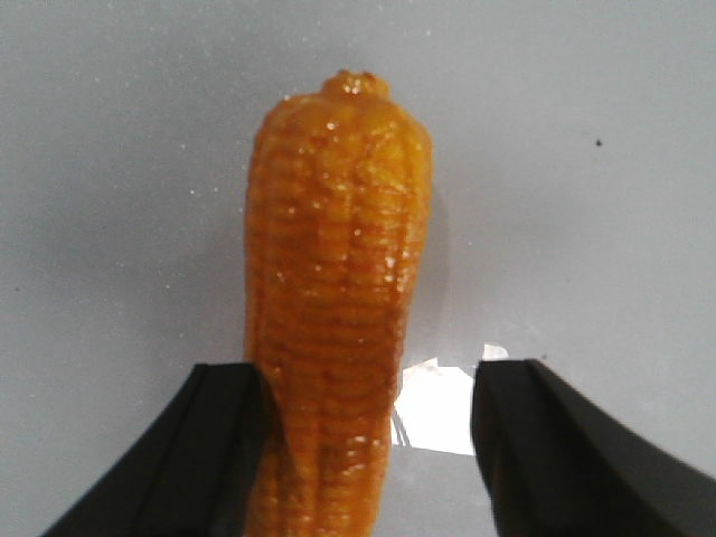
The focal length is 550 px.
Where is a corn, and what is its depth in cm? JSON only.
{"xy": [339, 195], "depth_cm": 11.3}
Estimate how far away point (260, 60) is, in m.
0.152
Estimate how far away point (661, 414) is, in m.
0.164
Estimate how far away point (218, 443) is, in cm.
8.5
